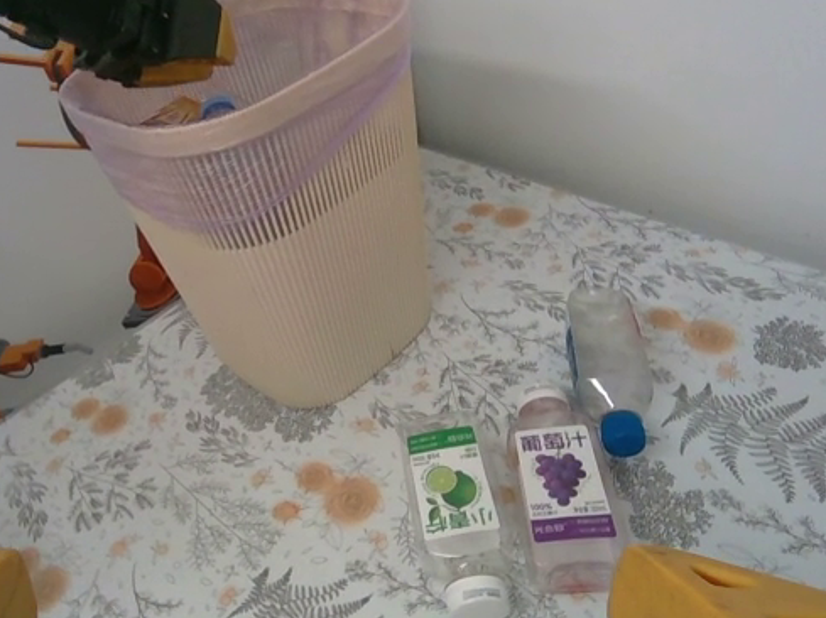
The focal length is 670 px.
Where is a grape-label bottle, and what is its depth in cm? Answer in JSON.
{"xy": [561, 493], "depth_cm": 45.7}
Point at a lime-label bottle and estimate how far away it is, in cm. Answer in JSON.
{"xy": [451, 502], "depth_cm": 47.3}
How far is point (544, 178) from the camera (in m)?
0.861
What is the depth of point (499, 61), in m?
0.813
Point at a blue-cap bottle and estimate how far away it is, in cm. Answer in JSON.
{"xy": [607, 358], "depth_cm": 52.1}
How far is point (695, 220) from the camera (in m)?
0.720
